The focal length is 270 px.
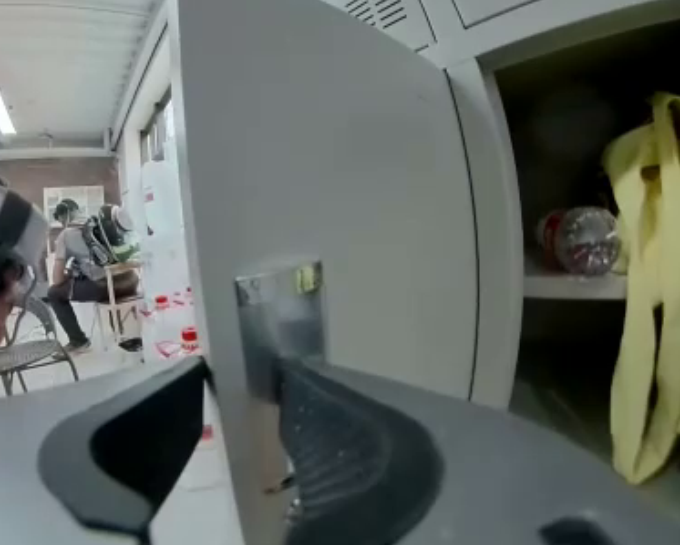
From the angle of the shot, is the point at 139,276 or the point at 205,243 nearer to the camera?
the point at 205,243

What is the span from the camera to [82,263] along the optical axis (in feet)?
4.517

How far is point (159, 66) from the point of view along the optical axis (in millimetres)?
1848

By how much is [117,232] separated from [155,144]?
7.408ft

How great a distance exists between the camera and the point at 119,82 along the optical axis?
209.4cm

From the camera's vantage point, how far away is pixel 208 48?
82mm

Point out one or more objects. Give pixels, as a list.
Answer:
- grey locker door [316, 164]
- yellow cloth [671, 274]
- metal latch plate [278, 301]
- bottle [580, 243]

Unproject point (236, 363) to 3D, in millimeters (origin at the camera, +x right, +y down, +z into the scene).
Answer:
(-39, 38, 104)

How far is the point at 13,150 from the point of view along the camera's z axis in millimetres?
1880

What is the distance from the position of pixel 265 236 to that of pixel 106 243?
1.965m

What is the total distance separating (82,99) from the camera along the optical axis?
6.653ft

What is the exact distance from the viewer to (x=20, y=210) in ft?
0.197

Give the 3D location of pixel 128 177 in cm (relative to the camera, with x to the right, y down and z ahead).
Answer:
(-300.8, -134.1, 302.6)

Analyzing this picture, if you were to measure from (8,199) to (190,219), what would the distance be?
7.9cm

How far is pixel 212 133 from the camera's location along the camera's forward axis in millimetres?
89

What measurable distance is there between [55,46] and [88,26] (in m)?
0.457

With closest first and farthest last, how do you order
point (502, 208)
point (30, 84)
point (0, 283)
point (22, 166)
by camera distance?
point (0, 283), point (502, 208), point (30, 84), point (22, 166)

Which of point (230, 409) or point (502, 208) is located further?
point (502, 208)
